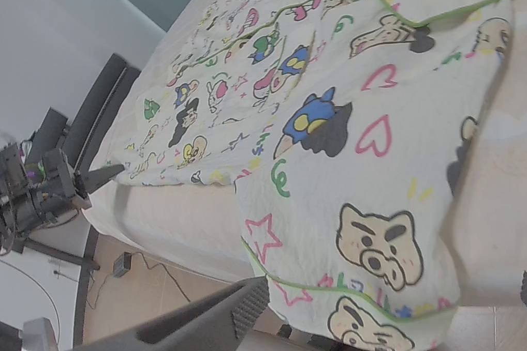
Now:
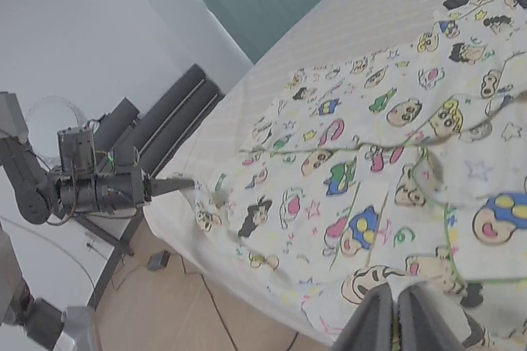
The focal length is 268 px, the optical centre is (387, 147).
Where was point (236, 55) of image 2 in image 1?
[149, 29]
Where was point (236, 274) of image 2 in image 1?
[154, 232]
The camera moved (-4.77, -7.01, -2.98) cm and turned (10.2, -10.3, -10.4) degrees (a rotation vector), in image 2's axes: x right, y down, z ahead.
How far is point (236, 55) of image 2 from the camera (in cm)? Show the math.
Match in image 1: (149, 29)
Lens distortion: too large to triangulate
Estimated depth ≈ 233.6 cm
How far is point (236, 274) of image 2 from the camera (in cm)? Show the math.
Match in image 1: (154, 232)
Lens distortion: too large to triangulate
Estimated depth ≈ 31.1 cm
